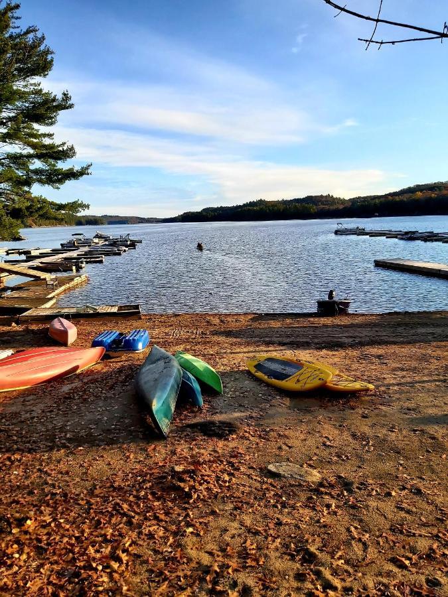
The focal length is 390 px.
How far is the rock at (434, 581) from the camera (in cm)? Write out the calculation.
Edge pixels: (425, 582), (442, 582)
Real span ~ 17.5 cm
Apparent span = 442 - 425 = 17 px
Distance from the camera = focal length * real span / apparent span = 390 * 17.5 / 17 = 401.5 cm
